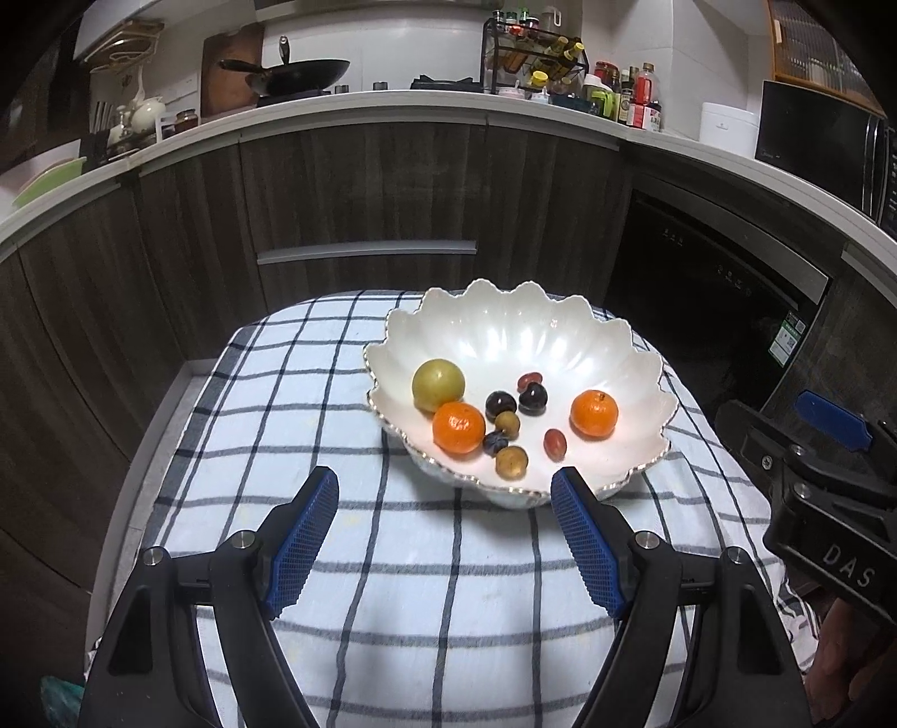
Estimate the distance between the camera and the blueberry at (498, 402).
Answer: Around 30.5cm.
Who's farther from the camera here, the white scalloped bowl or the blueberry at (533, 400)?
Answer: The white scalloped bowl sits farther back.
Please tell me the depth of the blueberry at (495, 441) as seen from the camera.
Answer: Around 28.1cm.
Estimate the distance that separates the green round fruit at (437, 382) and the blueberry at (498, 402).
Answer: Close to 5.9cm.
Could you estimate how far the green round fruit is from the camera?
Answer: The camera is 29.0cm from the green round fruit.
